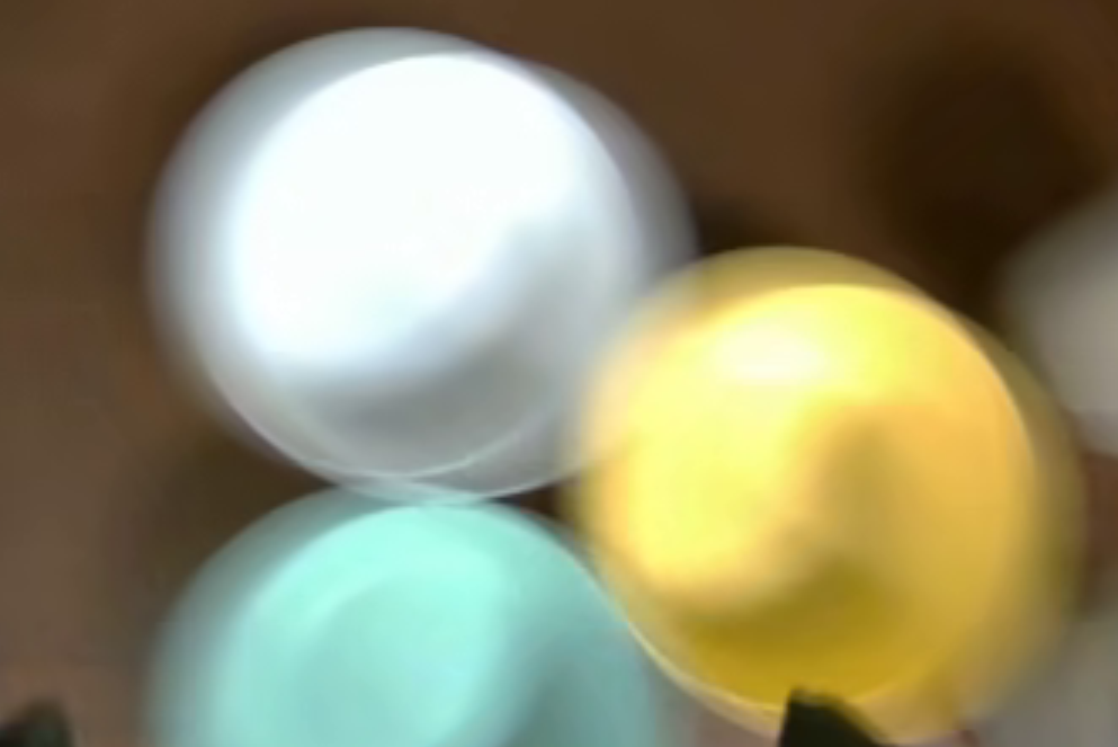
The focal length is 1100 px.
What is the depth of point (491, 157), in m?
0.33
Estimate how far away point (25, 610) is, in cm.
31.6
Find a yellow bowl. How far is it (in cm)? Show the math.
Position in the image: (829, 518)
Edge pixels: (616, 355), (1031, 651)
Span in pixels = √((1031 − 616)² + (651 − 355)²) = 510 px
Real span ≈ 15.4 cm
Depth = focal length × real span / span in pixels = 1100 × 15.4 / 510 = 33.2 cm
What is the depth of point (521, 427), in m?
0.32
